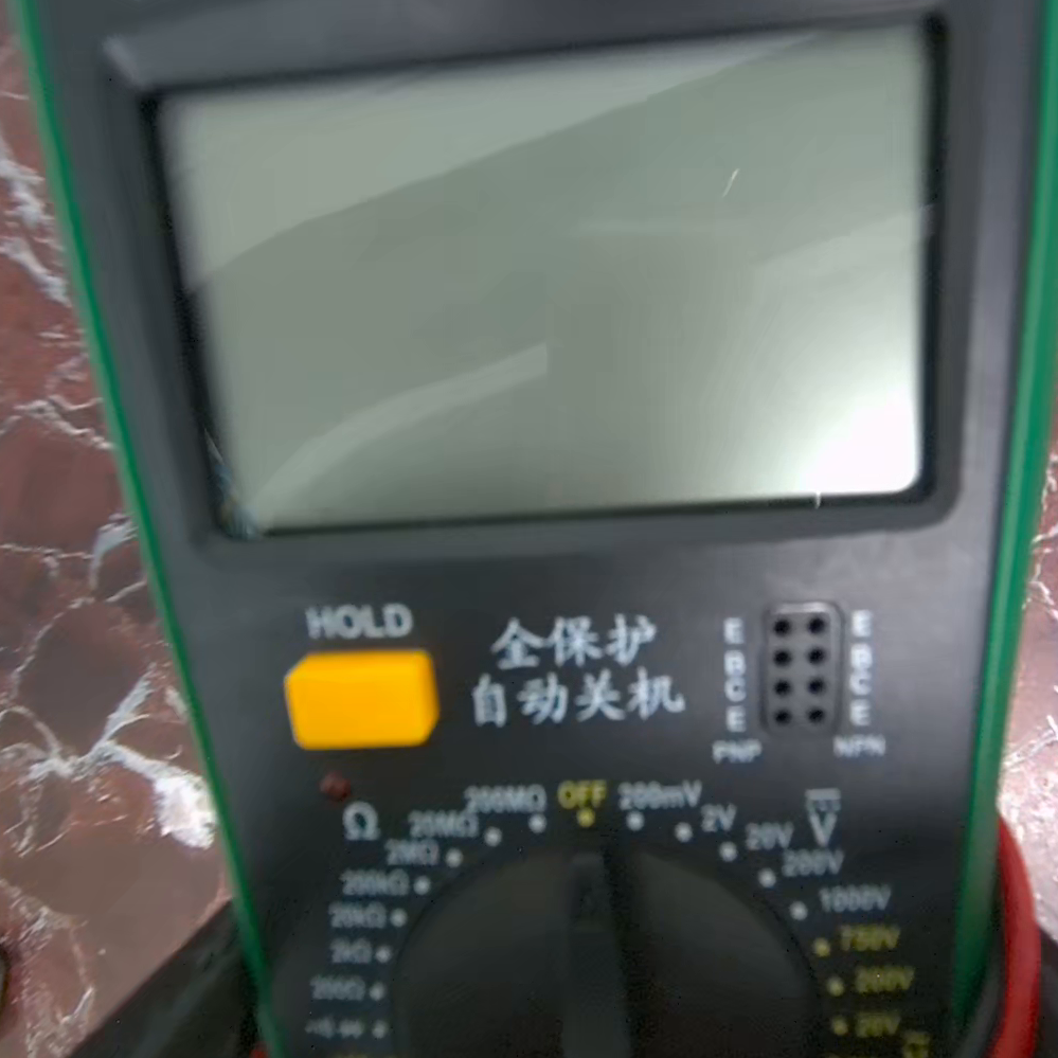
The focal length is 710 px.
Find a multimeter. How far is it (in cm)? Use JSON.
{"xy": [567, 183], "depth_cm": 5.8}
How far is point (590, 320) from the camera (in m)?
0.06
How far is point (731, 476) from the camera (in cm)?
6.2
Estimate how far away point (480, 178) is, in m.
0.06
